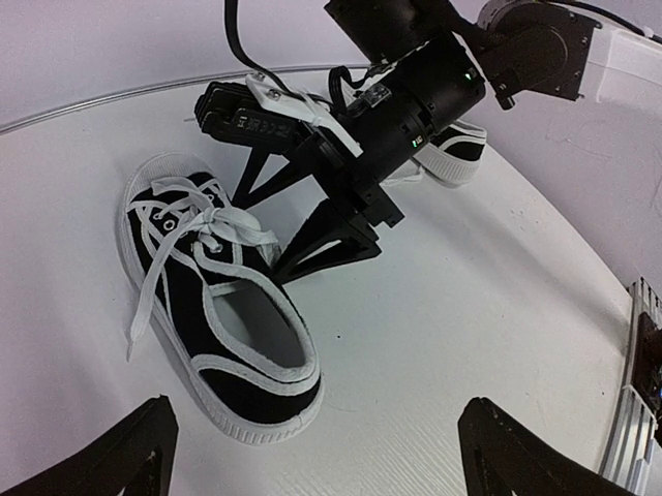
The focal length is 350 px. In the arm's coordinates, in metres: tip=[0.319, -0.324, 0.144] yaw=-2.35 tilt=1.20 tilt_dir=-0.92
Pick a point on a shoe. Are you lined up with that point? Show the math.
Shoe: pixel (199, 255)
Spot straight below the gripper: (251, 462)
Gap right in the image ≈ -0.057 m
Gap up in the image ≈ 0.130 m
Image right, in the arm's axes = (cos(yaw), sin(yaw)) = (cos(-2.35), sin(-2.35)) = (-0.703, -0.711)
Image up, in the arm's axes = (-sin(yaw), cos(yaw)) = (0.711, -0.703)
Move = gap right * image right + gap up * image up = -0.057 * (-0.703, -0.711) + 0.130 * (0.711, -0.703) = (0.133, -0.051) m
Target = tip + move = (0.319, -0.324) + (0.133, -0.051) = (0.452, -0.375) m
Length of the move = sqrt(0.133^2 + (-0.051)^2) = 0.142 m
Lined up (within 0.02 m)? 0.142 >= 0.02, so no
